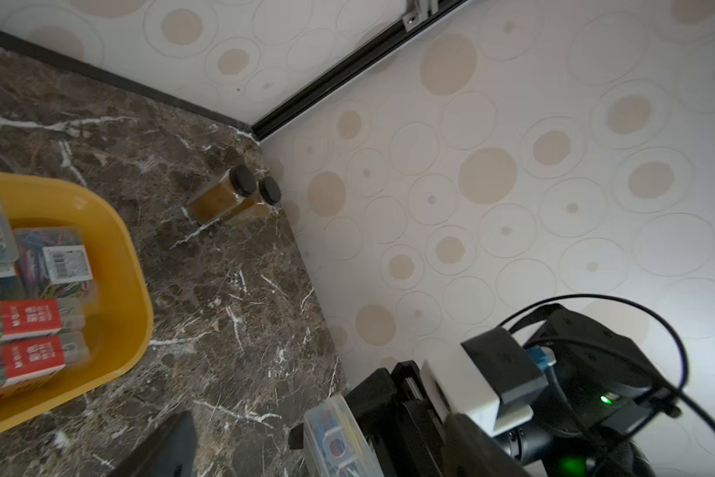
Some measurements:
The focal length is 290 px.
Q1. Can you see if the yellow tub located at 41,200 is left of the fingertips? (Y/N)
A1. Y

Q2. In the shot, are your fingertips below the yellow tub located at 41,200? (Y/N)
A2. Y

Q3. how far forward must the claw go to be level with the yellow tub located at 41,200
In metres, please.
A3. Approximately 0.183 m

